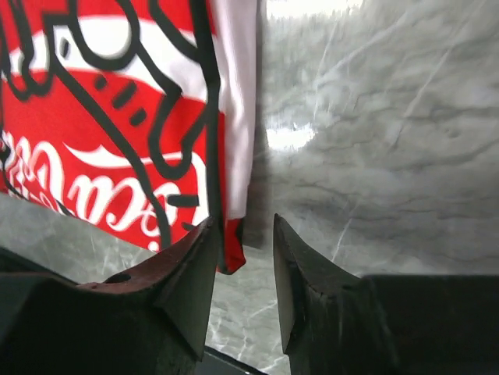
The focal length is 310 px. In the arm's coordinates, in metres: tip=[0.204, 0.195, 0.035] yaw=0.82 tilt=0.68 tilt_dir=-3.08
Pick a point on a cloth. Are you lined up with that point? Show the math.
Cloth: pixel (127, 95)
Where the gripper would land, going straight down: (271, 201)
Error right in the image ≈ -0.065 m
Error up in the image ≈ 0.056 m
Image right, in the arm's axes = (cos(yaw), sin(yaw)) = (cos(0.82), sin(0.82)) = (0.682, 0.731)
Image up, in the arm's axes = (-sin(yaw), cos(yaw)) = (-0.731, 0.682)
Move = error right · image right + error up · image up = -0.065 · (0.682, 0.731) + 0.056 · (-0.731, 0.682) = (-0.085, -0.009) m
New position = tip + move = (0.204, 0.195) + (-0.085, -0.009) = (0.119, 0.186) m
Length of the move = √((-0.085)² + (-0.009)²) = 0.085 m
Lined up (within 0.02 m)? 0.085 ≥ 0.02, so no
